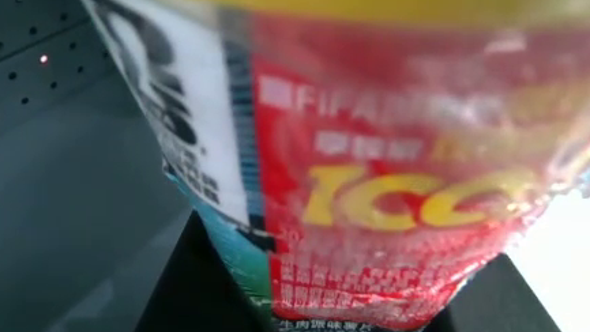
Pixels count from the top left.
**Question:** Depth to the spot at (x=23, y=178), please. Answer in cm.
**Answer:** 30.3 cm

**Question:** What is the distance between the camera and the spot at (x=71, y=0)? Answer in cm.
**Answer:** 32.0 cm

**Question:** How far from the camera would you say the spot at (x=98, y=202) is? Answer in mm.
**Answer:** 303 mm

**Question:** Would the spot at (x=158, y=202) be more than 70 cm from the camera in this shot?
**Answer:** no

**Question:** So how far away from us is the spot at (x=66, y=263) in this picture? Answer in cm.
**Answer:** 27.4 cm

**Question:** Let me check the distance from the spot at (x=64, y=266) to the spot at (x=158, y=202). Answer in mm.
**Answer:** 70 mm

